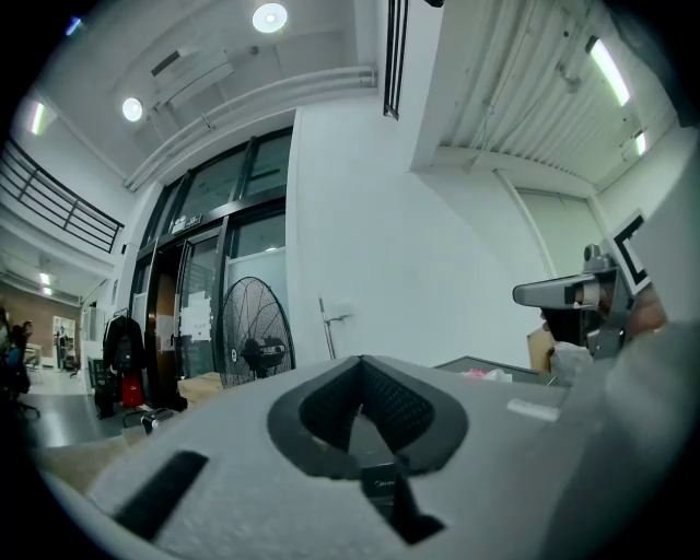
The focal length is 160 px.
> What's the additional depth of the point at (447, 178) compared with the point at (345, 312)?
(1) 15 cm (2) 29 cm
2
> Relative to the point at (497, 275), how far back does the point at (387, 162) sit?
(1) 34 cm (2) 78 cm (3) 51 cm
1
> Does the point at (329, 136) lie farther from the camera than the point at (424, 182)?
(1) Yes (2) No
1
> Looking at this photo, what's the depth of the point at (338, 156)?
(1) 437 cm (2) 145 cm (3) 252 cm (4) 84 cm
2
